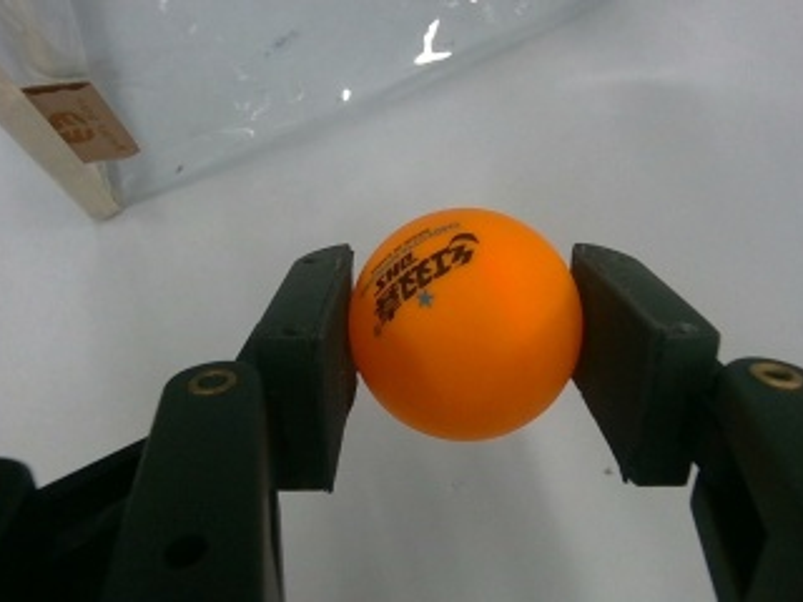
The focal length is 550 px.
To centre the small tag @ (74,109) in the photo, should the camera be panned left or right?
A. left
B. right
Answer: A.
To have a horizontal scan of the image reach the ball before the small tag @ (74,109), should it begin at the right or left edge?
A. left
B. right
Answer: B.
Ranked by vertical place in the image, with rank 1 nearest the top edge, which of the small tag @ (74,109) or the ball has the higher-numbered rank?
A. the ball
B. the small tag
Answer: A.
